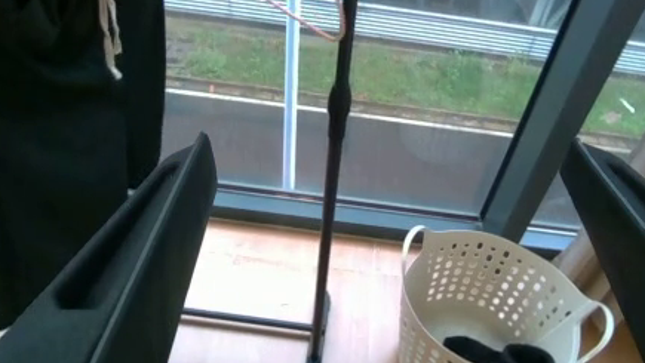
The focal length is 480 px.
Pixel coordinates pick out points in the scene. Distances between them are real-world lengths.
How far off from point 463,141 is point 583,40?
0.448 metres

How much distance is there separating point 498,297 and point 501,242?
0.175 meters

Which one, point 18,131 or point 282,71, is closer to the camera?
point 18,131

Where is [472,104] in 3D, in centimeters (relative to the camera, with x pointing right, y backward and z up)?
(42.2, -132.0, 21.6)

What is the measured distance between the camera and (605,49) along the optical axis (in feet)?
3.371

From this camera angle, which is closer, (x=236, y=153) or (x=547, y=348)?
(x=547, y=348)

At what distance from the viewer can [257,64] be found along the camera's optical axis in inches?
51.77

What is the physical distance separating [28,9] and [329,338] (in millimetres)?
997

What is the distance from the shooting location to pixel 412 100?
133.4 centimetres

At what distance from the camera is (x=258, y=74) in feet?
4.392

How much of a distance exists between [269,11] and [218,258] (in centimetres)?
68.4

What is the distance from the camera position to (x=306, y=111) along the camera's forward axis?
1.409 m

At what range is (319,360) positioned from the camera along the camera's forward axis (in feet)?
3.923

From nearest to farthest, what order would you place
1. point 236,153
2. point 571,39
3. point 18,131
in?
point 18,131
point 571,39
point 236,153

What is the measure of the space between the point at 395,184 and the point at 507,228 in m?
0.383

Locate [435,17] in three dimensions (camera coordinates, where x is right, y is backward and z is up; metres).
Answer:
(0.277, -1.154, 0.403)

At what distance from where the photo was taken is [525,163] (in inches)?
51.57

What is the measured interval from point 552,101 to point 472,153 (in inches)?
12.02

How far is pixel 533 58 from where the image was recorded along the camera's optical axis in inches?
47.00

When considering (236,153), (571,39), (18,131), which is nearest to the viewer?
(18,131)

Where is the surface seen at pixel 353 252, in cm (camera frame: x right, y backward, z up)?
(9.6, -143.7, -21.4)

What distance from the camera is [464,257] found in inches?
48.30
